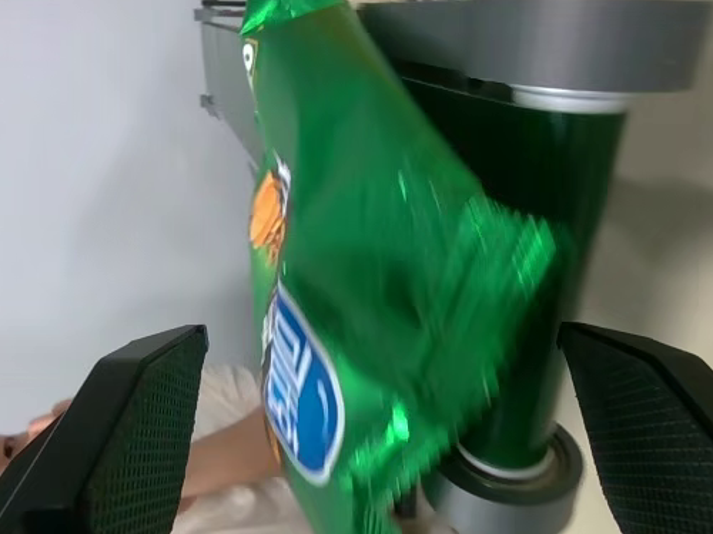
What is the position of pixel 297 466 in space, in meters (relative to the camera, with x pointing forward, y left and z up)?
(0.122, 0.013, -0.044)

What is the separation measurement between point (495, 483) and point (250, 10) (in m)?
0.135

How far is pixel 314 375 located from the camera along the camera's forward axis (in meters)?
0.106

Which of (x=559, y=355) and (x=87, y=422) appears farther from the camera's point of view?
(x=559, y=355)

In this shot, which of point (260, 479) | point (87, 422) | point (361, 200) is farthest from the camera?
point (260, 479)

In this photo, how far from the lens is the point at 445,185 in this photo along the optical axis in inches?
3.15

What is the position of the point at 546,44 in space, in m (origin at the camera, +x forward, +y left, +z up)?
(0.085, -0.028, 0.033)

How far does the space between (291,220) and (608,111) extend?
5.8 cm

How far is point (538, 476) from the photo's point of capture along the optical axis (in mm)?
123

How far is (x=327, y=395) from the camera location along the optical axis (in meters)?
0.102

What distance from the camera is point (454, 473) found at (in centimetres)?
12.5

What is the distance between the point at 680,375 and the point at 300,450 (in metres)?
0.074

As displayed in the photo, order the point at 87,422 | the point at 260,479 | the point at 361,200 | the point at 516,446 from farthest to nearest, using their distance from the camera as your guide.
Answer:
the point at 260,479, the point at 516,446, the point at 361,200, the point at 87,422

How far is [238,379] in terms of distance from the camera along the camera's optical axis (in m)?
0.808

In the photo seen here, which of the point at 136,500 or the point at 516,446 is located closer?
the point at 136,500

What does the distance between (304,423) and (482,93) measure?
71 millimetres

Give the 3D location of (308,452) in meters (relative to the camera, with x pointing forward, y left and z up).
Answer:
(0.113, 0.010, -0.038)

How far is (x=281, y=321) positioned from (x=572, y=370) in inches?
2.26

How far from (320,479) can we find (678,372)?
0.067 m

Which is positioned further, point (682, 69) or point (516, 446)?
point (516, 446)

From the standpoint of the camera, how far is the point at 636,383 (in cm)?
8.0

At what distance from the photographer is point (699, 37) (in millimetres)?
85

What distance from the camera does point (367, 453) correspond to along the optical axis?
9.5cm
